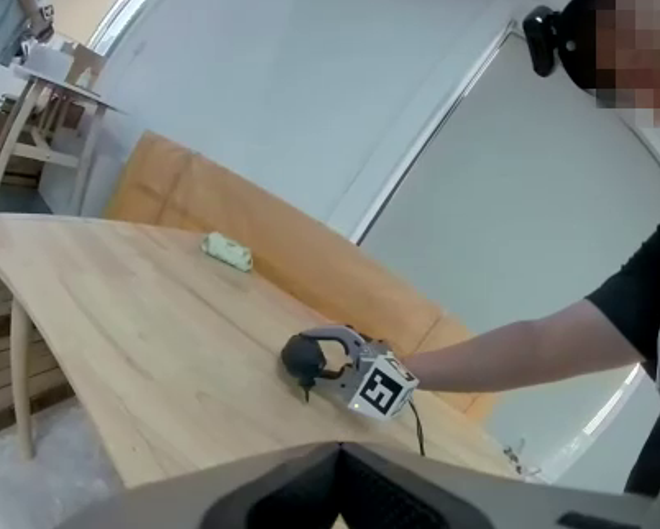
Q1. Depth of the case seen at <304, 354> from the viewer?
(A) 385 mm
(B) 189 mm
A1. A

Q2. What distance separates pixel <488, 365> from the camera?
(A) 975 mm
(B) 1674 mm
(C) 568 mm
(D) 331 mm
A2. D

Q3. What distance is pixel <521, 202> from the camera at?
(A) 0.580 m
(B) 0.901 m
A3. B

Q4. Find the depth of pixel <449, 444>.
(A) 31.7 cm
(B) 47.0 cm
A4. B

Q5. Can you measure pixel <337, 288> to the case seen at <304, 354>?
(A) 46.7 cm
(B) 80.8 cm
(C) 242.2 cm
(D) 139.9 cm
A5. A

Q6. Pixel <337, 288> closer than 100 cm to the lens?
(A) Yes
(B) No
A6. A

